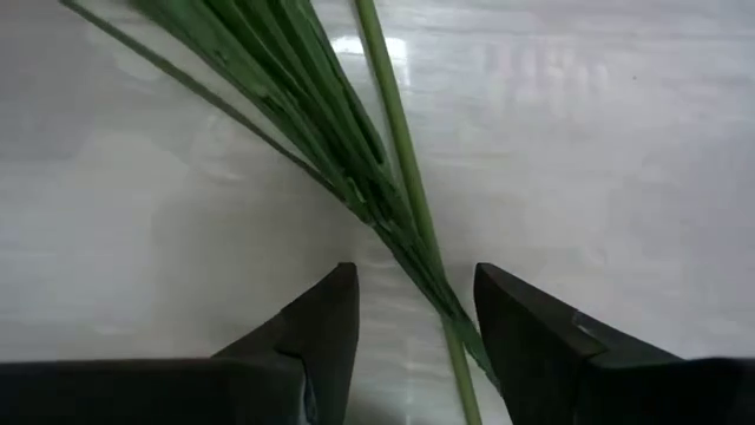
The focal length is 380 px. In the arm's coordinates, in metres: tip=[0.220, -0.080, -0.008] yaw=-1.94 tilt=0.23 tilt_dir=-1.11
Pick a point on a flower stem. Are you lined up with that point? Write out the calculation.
Flower stem: at (411, 175)
Spot straight below the gripper: (416, 282)
Error right in the image: about -0.002 m
Error up in the image: about 0.030 m
Image right, in the arm's axes = (cos(yaw), sin(yaw)) = (cos(-1.94), sin(-1.94)) = (-0.361, -0.933)
Image up, in the arm's axes = (-sin(yaw), cos(yaw)) = (0.933, -0.361)
Move = error right * image right + error up * image up = -0.002 * (-0.361, -0.933) + 0.030 * (0.933, -0.361) = (0.029, -0.009) m
Target = tip + move = (0.220, -0.080) + (0.029, -0.009) = (0.249, -0.089) m
Length of the move = sqrt(0.029^2 + (-0.009)^2) = 0.030 m
Lined up (within 0.02 m)? 0.030 >= 0.02, so no
